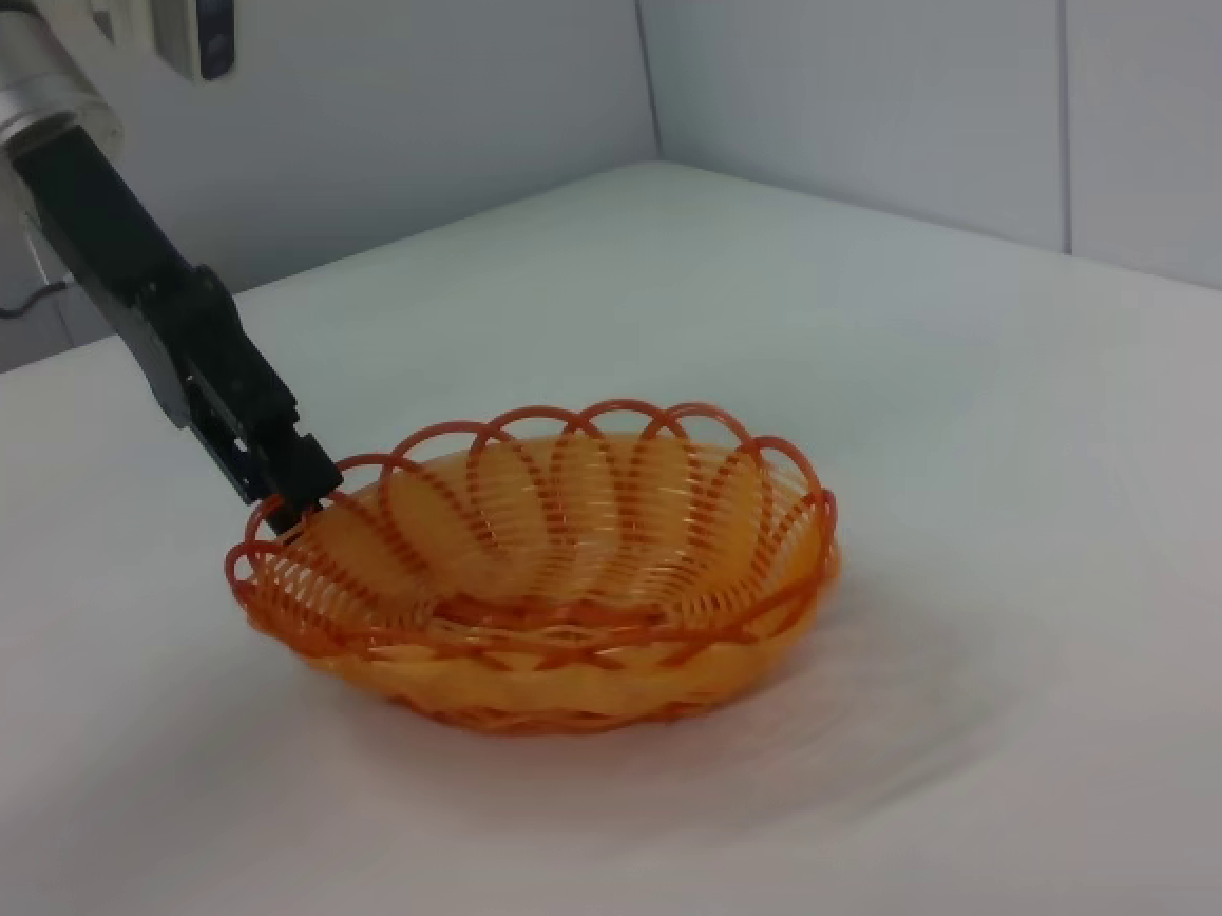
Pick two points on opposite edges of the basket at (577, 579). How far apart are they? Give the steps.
True size ≈ 13.3 cm
Edges: (235, 595), (836, 548)
Apparent size = √((836 - 235)² + (595 - 548)²) = 603 px
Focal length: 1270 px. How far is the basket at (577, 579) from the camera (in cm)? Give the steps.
Depth = focal length × true size / apparent size = 1270 × 13.3 / 603 = 28.0 cm
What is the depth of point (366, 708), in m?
0.303
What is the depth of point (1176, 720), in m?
0.244
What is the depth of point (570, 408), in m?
0.435
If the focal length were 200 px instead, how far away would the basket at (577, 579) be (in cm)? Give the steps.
Depth = focal length × true size / apparent size = 200 × 13.3 / 603 = 4.4 cm
